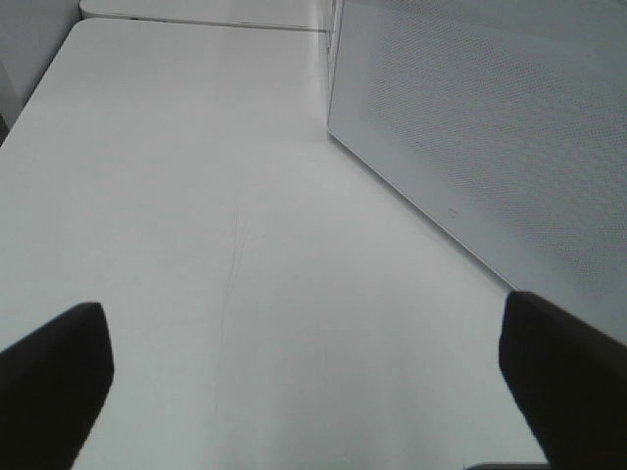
Quick one: depth of the white perforated panel seen at (490,128)? Tell me briefly.
Answer:
Roughly 37.3 centimeters from the viewpoint.
Does the camera see pixel (172,92) at a greater distance than pixel (538,340)? Reply YES or NO.
Answer:
YES
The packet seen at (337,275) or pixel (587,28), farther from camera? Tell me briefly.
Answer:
I don't see any packet in this image.
Tell me which of pixel (254,407) and pixel (53,148) sits nearer to the lens. Tell me briefly.
Answer:
That would be pixel (254,407).
